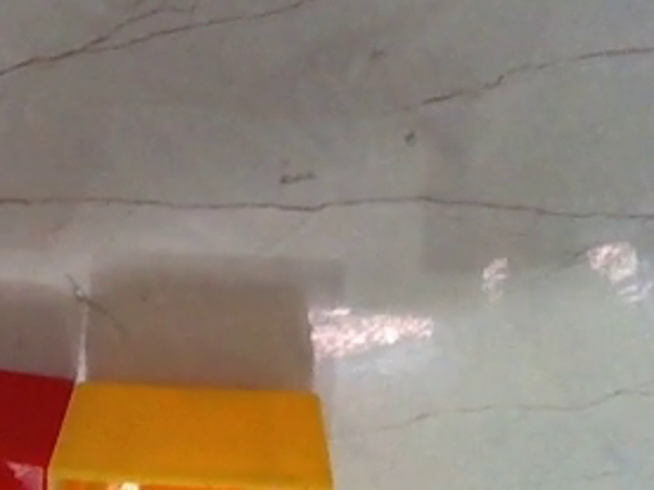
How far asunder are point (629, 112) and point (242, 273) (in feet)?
0.162

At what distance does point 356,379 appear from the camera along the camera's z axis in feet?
0.413

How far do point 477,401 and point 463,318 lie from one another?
1.3cm

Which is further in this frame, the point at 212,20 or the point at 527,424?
the point at 527,424

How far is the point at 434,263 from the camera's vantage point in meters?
0.120

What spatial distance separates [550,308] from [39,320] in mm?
66

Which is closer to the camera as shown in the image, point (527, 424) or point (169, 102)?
point (169, 102)

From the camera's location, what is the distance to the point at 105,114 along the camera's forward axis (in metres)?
0.109

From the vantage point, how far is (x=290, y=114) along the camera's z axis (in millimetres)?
111

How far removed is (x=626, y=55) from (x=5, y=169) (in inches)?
2.92

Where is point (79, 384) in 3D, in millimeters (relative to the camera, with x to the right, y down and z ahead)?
(-32, 18, 119)

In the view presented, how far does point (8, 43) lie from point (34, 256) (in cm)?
2.7

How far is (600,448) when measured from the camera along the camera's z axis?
133 mm

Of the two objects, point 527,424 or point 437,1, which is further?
point 527,424

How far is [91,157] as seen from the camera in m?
0.111

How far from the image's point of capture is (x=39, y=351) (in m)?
0.120

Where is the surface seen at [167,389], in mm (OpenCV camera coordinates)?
(-21, 19, 119)

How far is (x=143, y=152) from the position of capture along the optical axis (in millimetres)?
111

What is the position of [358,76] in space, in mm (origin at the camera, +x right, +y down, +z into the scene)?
(3, -20, 110)

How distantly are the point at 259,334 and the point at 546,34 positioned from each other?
50 mm

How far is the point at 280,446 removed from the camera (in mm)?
110
